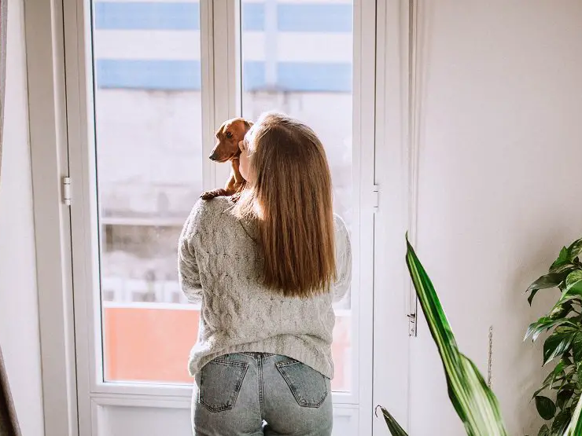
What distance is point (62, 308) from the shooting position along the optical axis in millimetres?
1910

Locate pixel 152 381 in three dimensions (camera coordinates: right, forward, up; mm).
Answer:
(-444, 1951, -527)

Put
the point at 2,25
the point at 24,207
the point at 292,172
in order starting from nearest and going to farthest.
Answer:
1. the point at 292,172
2. the point at 2,25
3. the point at 24,207

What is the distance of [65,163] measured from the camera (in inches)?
73.6

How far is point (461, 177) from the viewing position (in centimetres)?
167

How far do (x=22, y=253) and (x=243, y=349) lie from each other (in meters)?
0.89

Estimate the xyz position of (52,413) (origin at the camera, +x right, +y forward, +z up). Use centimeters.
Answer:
(-77, 197, -63)

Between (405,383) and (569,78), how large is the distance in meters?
0.98

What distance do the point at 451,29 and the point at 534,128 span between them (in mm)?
353

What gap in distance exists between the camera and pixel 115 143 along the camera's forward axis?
1.88 meters

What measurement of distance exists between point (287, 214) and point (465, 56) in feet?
2.50

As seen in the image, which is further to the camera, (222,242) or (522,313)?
(522,313)

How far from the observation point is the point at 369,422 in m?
1.85

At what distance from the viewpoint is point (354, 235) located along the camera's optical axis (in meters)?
1.78

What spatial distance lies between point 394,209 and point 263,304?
0.60 m

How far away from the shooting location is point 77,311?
1.93m

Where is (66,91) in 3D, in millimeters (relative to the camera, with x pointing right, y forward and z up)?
(-680, 1843, 384)

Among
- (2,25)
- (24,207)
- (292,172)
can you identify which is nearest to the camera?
(292,172)

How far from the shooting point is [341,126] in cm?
179

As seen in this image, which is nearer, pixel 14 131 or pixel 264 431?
pixel 264 431

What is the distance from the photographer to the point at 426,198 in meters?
1.72

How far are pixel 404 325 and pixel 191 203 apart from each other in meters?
0.75

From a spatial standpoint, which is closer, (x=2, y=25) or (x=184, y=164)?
(x=2, y=25)
